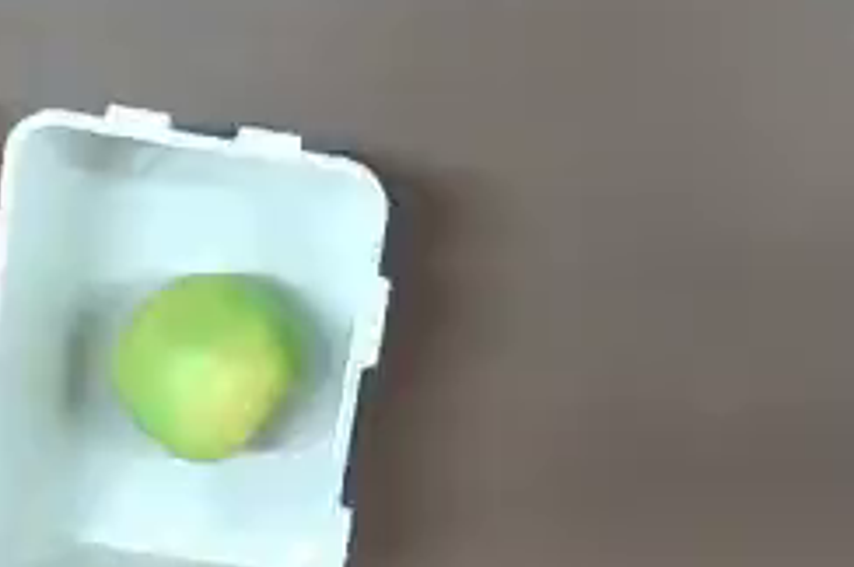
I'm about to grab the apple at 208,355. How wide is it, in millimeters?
About 85mm.

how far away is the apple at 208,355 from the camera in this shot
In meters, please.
Roughly 0.577m.

